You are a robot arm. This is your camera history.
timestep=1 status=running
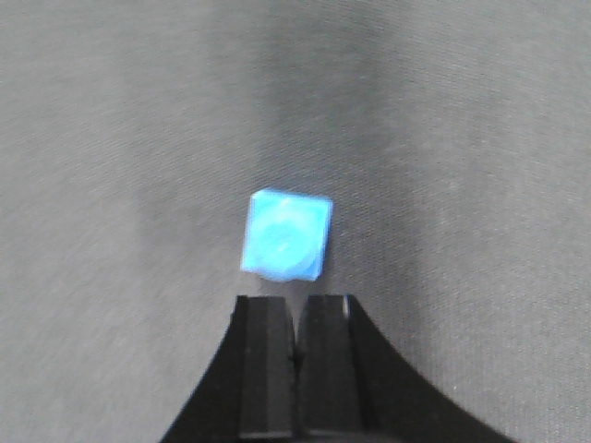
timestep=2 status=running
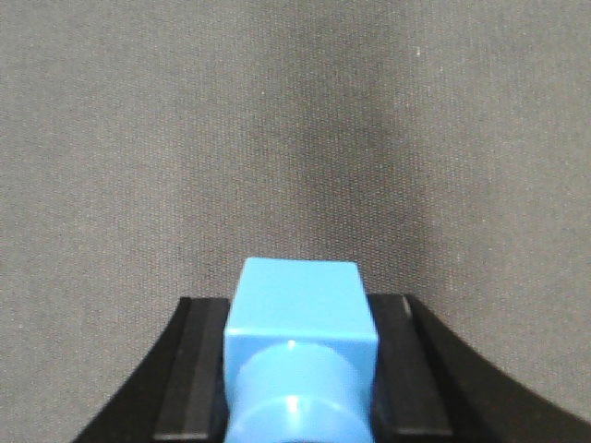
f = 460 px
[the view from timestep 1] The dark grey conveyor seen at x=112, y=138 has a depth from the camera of twenty-one centimetres.
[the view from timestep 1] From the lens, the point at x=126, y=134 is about twenty-one centimetres away.
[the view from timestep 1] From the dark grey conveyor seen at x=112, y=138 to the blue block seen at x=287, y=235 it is ten centimetres.
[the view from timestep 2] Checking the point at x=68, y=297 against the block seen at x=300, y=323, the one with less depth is the block seen at x=300, y=323.
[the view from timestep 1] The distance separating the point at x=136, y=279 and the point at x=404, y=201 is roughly thirteen centimetres.
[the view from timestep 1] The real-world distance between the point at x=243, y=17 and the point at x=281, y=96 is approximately four centimetres.
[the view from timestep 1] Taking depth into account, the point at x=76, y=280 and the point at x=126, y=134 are seven centimetres apart.
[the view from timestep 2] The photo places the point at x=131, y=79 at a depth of twenty-seven centimetres.
